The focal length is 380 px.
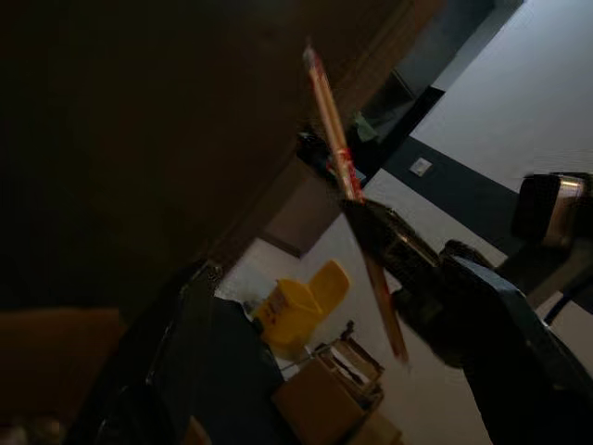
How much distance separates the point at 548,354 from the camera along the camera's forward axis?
6.9 cm

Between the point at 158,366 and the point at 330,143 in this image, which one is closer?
the point at 158,366

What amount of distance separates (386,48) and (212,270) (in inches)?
21.04

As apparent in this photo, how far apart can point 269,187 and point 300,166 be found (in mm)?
58

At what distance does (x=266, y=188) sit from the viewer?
576 mm

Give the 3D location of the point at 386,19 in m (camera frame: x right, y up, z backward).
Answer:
(0.119, 0.283, -0.525)

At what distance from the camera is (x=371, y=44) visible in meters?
0.536

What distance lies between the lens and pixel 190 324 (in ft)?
0.275

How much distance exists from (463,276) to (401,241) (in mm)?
90

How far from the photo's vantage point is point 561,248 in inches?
8.15

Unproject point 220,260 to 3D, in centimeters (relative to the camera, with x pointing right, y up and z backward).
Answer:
(-13.0, -6.4, -59.9)

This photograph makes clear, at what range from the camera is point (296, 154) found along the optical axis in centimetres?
56.6

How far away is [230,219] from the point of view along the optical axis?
0.582m

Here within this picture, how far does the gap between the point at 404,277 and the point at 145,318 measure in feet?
0.477

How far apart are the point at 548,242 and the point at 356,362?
45.13 inches

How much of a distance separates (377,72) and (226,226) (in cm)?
32.8

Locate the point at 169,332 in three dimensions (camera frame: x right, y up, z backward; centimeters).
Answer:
(-2.7, -2.3, -7.5)

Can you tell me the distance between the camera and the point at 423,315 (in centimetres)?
19.1

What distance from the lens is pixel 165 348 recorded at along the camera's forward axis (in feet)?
0.236
